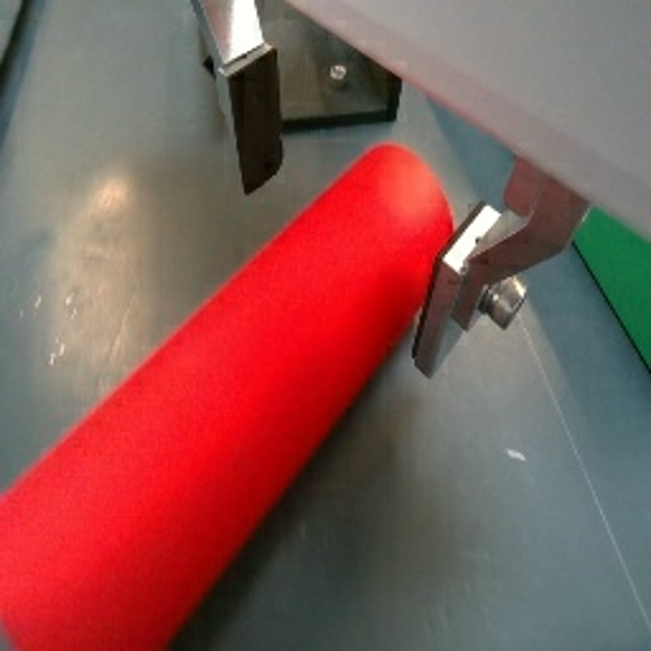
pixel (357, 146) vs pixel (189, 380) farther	Pixel (357, 146).
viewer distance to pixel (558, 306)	17.8 cm.
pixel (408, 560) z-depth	13.1 cm.
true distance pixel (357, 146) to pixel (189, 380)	15.6 cm.
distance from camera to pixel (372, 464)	14.4 cm.
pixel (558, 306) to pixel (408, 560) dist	11.3 cm.
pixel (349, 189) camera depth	13.7 cm.
